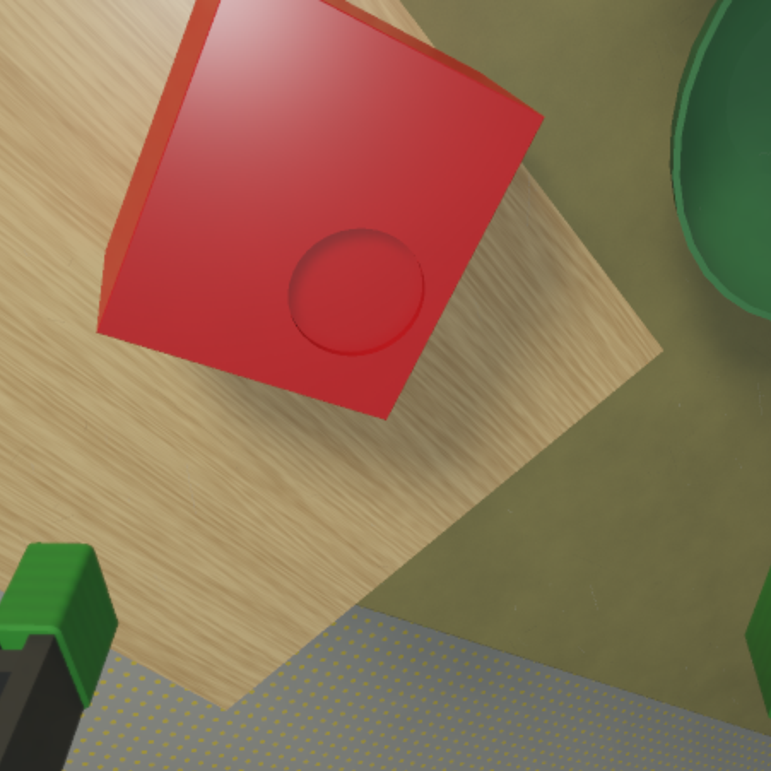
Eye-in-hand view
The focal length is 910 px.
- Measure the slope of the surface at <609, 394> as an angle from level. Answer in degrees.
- Approx. 1 degree
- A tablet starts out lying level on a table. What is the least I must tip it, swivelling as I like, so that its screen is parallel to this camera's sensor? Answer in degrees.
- Approx. 32 degrees
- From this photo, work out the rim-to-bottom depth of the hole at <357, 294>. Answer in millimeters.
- Approx. 4 mm
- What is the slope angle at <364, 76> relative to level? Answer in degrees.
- Approx. 0 degrees
